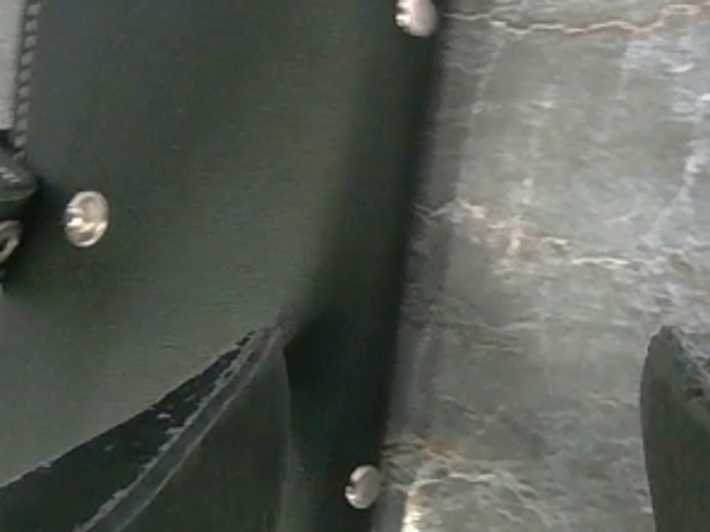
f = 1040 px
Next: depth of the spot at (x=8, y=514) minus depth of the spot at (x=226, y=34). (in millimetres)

About -79mm

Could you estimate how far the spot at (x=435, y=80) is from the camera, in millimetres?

About 166mm

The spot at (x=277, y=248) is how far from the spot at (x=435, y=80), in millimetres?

About 37mm

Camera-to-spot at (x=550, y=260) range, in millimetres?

About 159mm

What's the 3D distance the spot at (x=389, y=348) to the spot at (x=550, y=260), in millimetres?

About 29mm

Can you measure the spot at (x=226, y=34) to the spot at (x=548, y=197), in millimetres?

About 57mm

